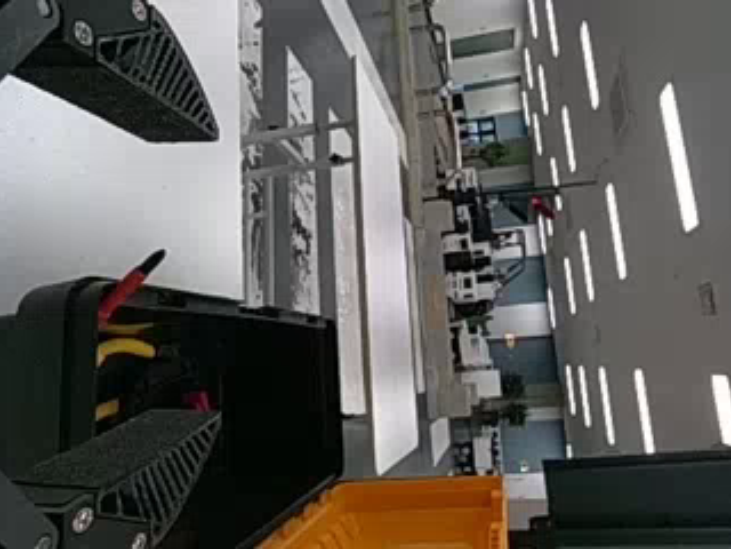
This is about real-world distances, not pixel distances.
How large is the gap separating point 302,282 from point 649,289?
4.059 meters

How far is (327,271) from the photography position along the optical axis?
10.794ft

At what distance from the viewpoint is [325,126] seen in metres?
1.687

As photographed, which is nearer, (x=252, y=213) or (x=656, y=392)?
(x=252, y=213)

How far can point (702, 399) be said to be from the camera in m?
3.996

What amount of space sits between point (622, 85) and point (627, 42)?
0.474 metres

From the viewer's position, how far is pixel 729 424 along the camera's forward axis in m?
3.464

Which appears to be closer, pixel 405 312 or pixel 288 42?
pixel 405 312

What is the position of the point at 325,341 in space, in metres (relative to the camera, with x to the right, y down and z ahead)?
(-0.044, 0.076, 0.568)

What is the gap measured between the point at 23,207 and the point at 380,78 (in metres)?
5.729

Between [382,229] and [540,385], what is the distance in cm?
963.6

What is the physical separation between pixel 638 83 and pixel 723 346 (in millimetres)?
2833

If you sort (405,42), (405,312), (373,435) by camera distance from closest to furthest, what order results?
1. (373,435)
2. (405,312)
3. (405,42)

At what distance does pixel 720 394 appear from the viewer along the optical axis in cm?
353.2

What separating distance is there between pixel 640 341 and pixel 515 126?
534.5 centimetres

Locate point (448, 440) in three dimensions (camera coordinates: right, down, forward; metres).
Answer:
(1.363, 2.693, 7.990)

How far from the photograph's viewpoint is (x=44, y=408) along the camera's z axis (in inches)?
9.40

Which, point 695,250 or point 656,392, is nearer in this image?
point 695,250

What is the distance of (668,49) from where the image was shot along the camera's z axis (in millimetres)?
4045

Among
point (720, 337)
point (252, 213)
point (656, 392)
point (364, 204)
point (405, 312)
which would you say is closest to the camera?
point (364, 204)

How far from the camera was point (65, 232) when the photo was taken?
1.362 feet

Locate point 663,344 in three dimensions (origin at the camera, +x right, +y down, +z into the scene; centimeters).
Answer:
(301.4, 70.6, 480.4)

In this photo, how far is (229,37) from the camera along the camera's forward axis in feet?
2.361
